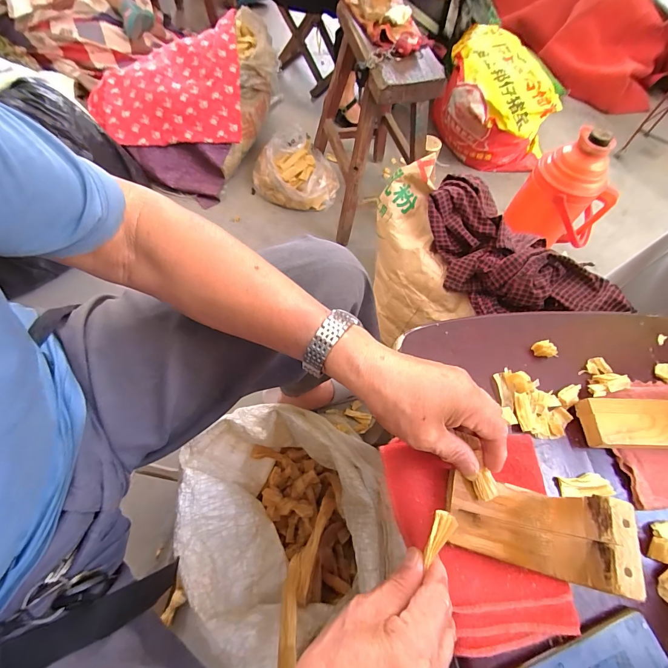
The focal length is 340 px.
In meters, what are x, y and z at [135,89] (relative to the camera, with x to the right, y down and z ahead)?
(-0.567, -0.699, 0.975)

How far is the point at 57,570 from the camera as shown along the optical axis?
0.963 feet

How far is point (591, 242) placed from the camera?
112.5 centimetres

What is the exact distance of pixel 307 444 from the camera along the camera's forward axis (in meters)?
0.49

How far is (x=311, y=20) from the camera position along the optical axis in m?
1.27

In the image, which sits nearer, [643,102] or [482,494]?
[482,494]

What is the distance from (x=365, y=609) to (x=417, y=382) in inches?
6.14

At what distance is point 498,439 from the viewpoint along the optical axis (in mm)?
265

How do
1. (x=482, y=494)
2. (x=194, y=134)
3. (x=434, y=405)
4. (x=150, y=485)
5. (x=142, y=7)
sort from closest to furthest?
(x=434, y=405)
(x=482, y=494)
(x=150, y=485)
(x=194, y=134)
(x=142, y=7)

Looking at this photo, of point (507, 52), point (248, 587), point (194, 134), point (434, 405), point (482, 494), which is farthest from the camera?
point (507, 52)

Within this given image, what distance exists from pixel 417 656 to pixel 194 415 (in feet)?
1.00

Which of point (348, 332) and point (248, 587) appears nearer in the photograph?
point (348, 332)

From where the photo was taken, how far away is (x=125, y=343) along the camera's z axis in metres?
0.35

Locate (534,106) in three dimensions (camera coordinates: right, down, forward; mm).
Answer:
(596, -675, 1012)

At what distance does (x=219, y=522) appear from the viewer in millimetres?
483

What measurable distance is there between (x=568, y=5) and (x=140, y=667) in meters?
2.45

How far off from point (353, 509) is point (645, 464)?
33.0cm

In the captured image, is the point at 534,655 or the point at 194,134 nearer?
the point at 534,655

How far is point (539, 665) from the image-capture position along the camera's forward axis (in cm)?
25.7

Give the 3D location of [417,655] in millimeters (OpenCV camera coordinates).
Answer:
(48, 186, 197)

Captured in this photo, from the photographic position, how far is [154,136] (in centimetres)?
97.9

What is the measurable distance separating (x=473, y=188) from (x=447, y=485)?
540mm

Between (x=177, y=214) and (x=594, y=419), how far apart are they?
1.383 feet
